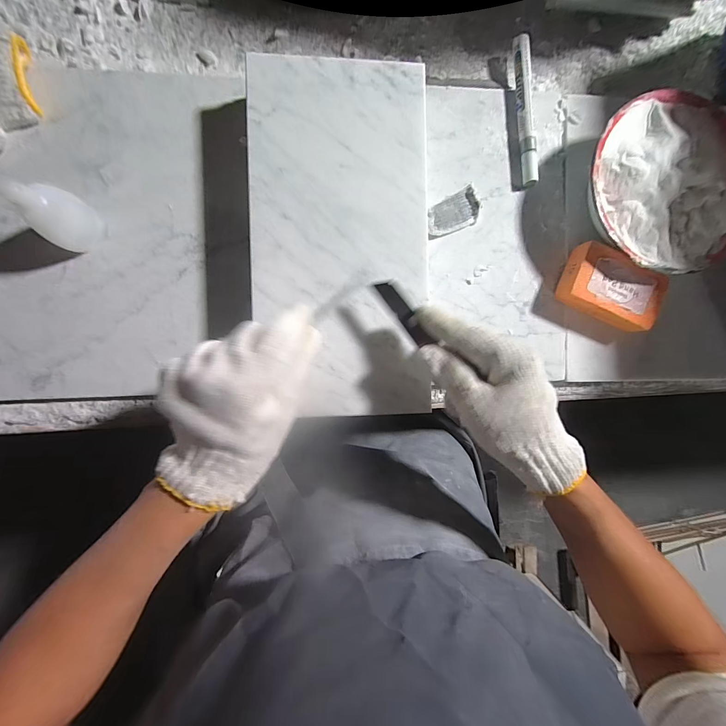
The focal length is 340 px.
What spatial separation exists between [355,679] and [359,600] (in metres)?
0.04

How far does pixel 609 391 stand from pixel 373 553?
0.32 metres

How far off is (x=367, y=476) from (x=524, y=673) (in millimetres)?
213

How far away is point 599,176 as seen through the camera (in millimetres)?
324

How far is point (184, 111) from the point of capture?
0.33 meters

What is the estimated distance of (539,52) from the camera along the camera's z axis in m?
0.37

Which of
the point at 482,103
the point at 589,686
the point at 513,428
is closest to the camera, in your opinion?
the point at 589,686

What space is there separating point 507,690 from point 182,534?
0.20m

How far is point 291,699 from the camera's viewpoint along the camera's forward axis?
14.5 centimetres

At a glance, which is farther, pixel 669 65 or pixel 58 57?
pixel 669 65

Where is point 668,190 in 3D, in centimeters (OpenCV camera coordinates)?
(29.1, -16.5, 32.6)

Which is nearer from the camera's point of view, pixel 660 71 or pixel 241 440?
pixel 241 440

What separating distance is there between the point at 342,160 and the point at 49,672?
0.41 metres

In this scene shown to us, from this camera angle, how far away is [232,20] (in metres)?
0.34

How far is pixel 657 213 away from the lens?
330mm

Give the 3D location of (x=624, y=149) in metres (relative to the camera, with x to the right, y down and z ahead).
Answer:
(0.243, -0.199, 0.319)

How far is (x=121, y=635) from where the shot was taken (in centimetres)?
23.4

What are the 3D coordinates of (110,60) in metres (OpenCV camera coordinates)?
(-0.245, -0.293, 0.331)

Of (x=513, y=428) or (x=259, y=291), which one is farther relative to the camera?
(x=259, y=291)

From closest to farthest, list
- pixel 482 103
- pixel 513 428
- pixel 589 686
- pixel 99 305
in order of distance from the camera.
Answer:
pixel 589 686, pixel 513 428, pixel 99 305, pixel 482 103

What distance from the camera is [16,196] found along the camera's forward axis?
9.68 inches

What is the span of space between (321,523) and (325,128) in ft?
1.10

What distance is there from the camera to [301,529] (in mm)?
294
